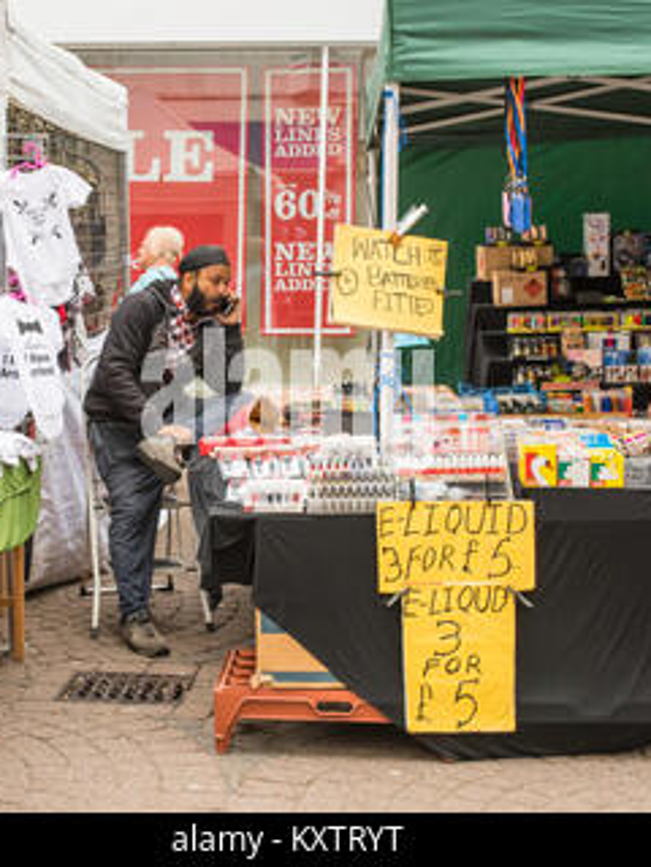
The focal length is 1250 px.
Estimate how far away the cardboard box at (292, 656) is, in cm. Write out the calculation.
Opposite edges: (254, 613), (343, 688)
Real span ≈ 39.6 cm
Span in the image = √((343 − 254)² + (688 − 613)²) = 116 px
Depth = focal length × real span ÷ span in the image = 1250 × 39.6 ÷ 116 = 426.7 cm
